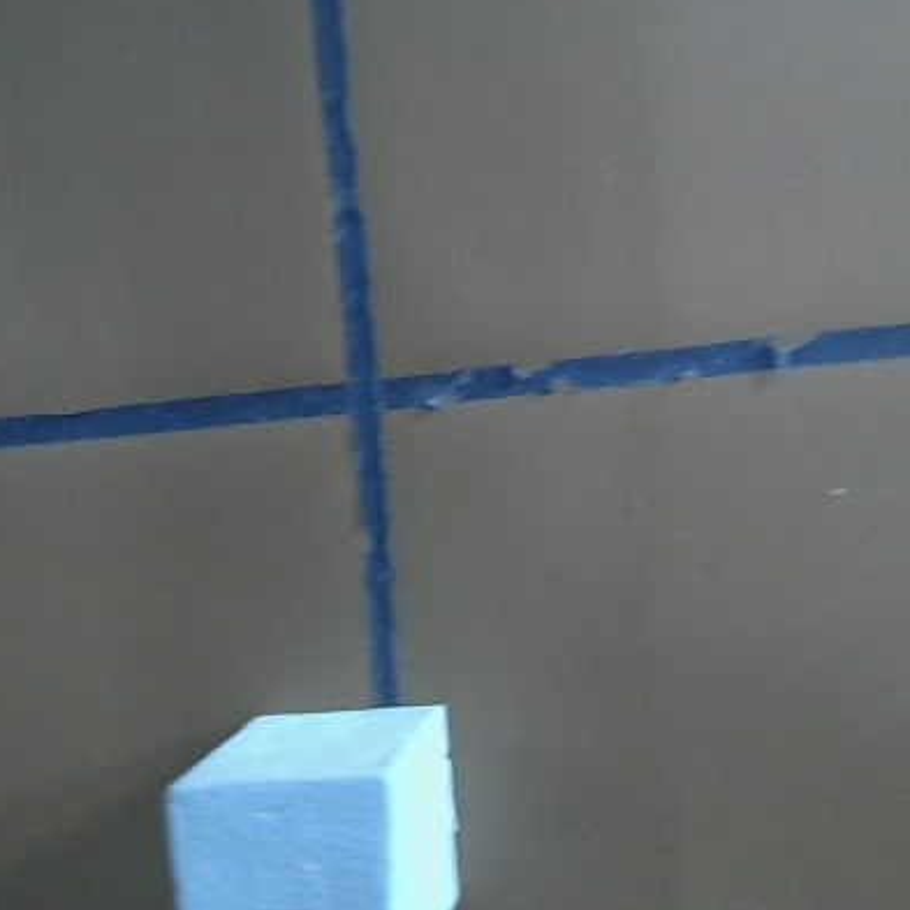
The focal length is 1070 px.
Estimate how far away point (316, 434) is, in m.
0.33
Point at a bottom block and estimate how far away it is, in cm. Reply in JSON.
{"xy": [320, 811], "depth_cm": 27.0}
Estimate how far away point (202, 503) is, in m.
0.34
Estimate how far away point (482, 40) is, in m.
0.33
